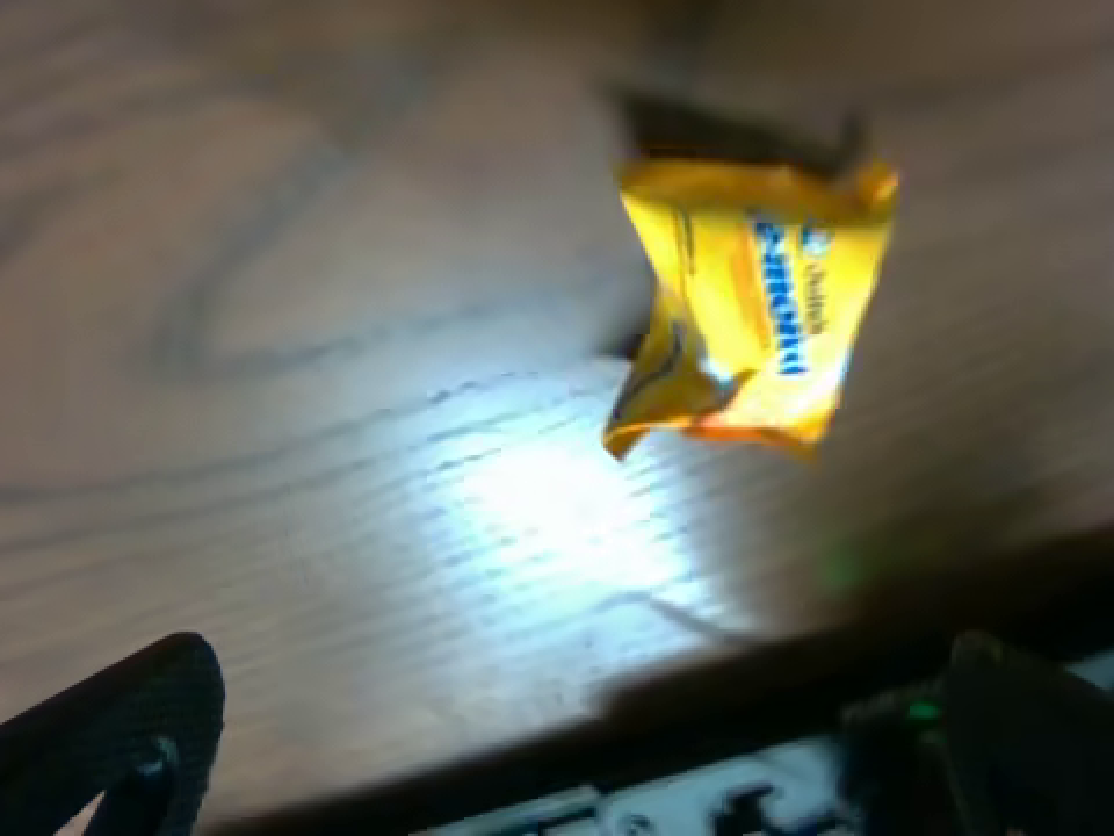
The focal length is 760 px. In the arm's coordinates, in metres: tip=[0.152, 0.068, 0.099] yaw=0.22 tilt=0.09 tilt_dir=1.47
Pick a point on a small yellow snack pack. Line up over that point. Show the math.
Small yellow snack pack: pixel (748, 303)
Going straight down, the gripper lands at: (558, 401)
Gap right in the image ≈ 0.039 m
Gap up in the image ≈ 0.034 m
Image right, in the arm's axes = (cos(yaw), sin(yaw)) = (cos(0.22), sin(0.22)) = (0.976, 0.218)
Image up, in the arm's axes = (-sin(yaw), cos(yaw)) = (-0.218, 0.976)
Move = gap right * image right + gap up * image up = 0.039 * (0.976, 0.218) + 0.034 * (-0.218, 0.976) = (0.031, 0.042) m
New position = tip + move = (0.152, 0.068) + (0.031, 0.042) = (0.183, 0.110) m
Distance to move = sqrt(0.031^2 + 0.042^2) = 0.052 m
Lined up before the move (within 0.02 m)? 0.052 >= 0.02, so no
